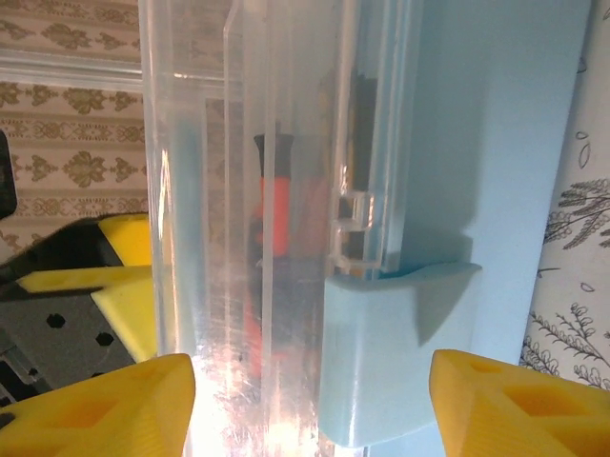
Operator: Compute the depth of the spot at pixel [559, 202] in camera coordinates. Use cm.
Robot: about 13.0 cm
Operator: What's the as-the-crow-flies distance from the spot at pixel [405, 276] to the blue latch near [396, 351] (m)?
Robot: about 0.020 m
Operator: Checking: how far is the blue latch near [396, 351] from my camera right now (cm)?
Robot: about 9.8 cm
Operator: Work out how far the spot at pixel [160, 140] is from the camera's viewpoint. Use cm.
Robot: about 9.1 cm
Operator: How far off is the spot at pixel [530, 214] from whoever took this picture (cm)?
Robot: about 12.3 cm
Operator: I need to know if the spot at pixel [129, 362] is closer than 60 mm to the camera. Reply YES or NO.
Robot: NO
